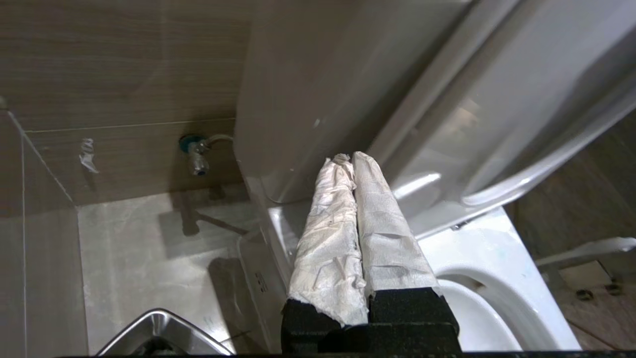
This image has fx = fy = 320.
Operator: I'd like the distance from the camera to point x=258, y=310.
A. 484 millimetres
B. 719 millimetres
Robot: B
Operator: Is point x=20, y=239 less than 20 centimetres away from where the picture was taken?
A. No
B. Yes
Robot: A
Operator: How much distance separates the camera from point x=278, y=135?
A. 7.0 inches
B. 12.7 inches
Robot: B
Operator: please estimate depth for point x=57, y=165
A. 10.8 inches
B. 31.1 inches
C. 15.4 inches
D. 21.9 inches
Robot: D
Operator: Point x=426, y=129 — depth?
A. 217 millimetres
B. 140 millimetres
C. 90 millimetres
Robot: A
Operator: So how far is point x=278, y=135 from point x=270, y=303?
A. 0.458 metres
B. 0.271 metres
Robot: A
